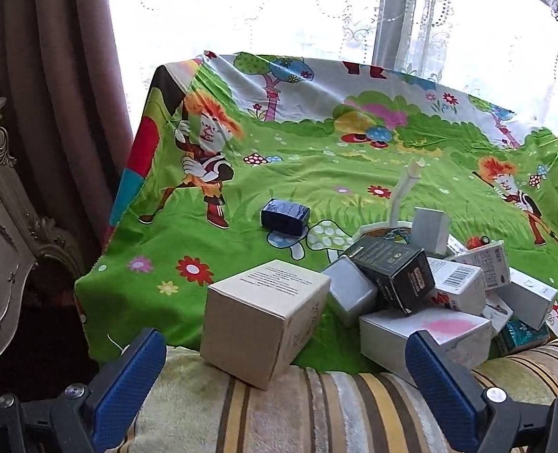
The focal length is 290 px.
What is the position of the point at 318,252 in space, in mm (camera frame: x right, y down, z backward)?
(42, 28, -311)

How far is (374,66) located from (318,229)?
531mm

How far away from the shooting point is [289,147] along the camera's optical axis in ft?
1.631

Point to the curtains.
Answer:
(53, 61)

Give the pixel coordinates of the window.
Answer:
(270,4)

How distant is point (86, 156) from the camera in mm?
501

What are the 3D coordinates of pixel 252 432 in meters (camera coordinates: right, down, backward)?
(-0.014, 0.107, -0.124)

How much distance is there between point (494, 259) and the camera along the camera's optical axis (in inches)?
8.49

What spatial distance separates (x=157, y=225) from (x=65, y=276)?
1.868 feet

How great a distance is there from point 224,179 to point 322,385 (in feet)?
1.002

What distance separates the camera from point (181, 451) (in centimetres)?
10.9

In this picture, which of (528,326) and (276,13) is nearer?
(528,326)

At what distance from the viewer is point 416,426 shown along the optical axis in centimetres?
11.8

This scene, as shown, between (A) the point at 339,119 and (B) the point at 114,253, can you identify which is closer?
(B) the point at 114,253

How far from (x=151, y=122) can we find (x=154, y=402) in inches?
11.89

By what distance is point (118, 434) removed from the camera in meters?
0.060

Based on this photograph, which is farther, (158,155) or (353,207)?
(353,207)

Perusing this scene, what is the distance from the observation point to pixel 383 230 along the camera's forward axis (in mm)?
288

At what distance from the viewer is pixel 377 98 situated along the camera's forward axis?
58.0cm
